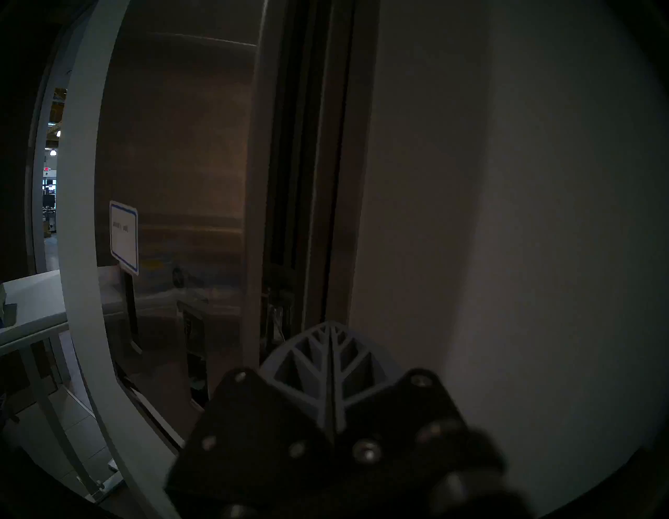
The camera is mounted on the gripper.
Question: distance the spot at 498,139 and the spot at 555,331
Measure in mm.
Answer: Somewhere around 178 mm.

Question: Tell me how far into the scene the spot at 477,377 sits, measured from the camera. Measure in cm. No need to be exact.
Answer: Depth: 22 cm.

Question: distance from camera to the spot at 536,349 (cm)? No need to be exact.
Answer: The depth is 20 cm.

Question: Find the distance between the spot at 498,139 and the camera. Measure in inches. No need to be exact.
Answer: Maybe 8 in.

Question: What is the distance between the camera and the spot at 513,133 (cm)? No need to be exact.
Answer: Roughly 19 cm from the viewpoint.

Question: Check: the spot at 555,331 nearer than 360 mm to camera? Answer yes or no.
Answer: Yes.

